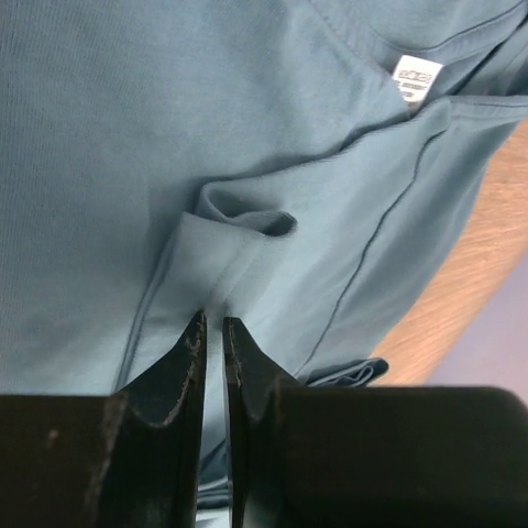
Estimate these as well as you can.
Along the gripper's pointing direction, how far is the fingertip plane from the cloth at (227,158)? Roughly is fine. roughly 1 inch
